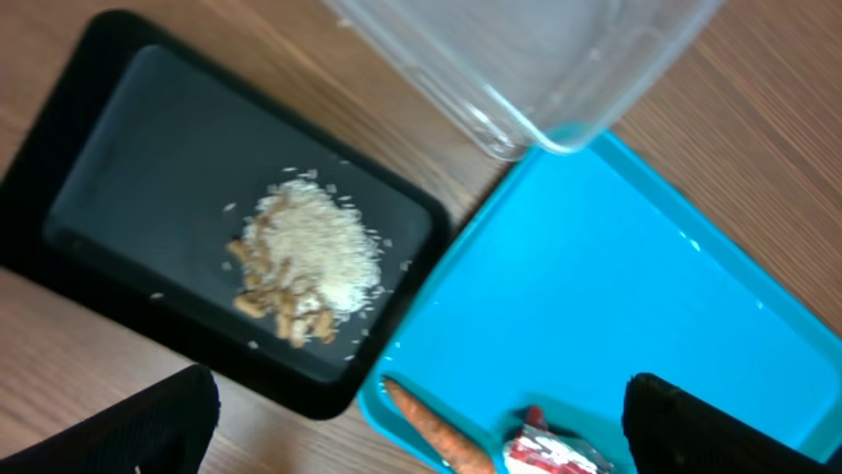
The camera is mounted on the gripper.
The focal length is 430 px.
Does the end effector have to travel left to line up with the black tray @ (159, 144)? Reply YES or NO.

YES.

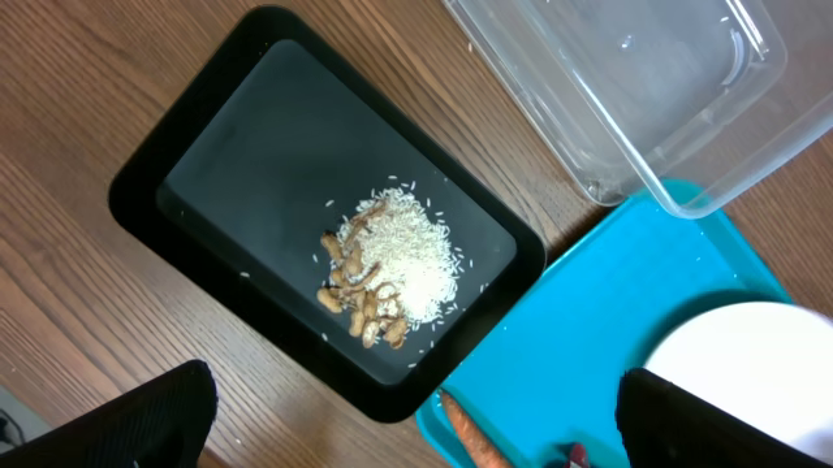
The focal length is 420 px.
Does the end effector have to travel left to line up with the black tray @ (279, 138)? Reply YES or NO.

YES.

